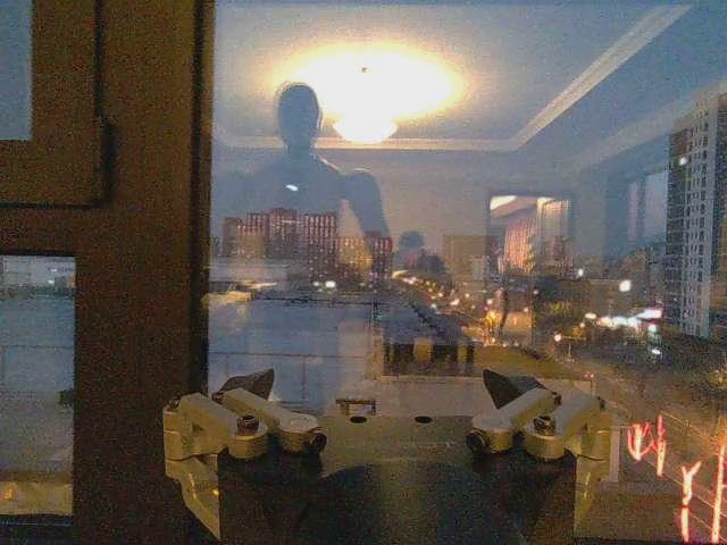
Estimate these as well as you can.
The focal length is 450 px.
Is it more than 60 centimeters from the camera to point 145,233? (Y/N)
N
